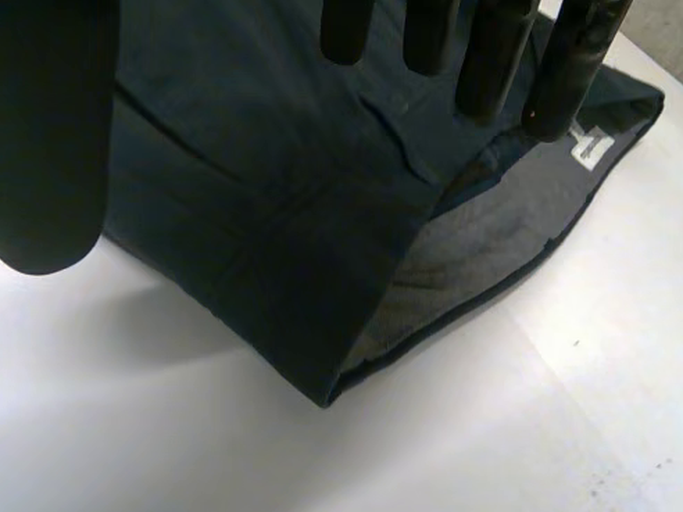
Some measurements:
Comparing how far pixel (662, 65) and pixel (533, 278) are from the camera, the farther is pixel (662, 65).
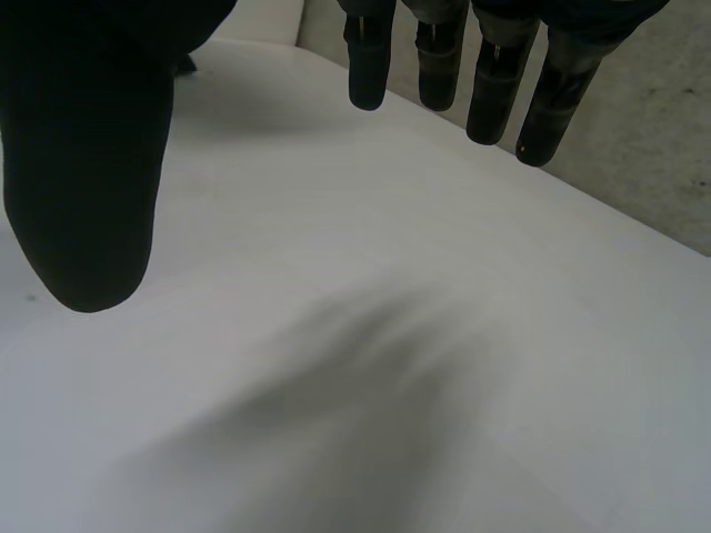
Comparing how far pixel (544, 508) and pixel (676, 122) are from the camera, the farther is pixel (676, 122).
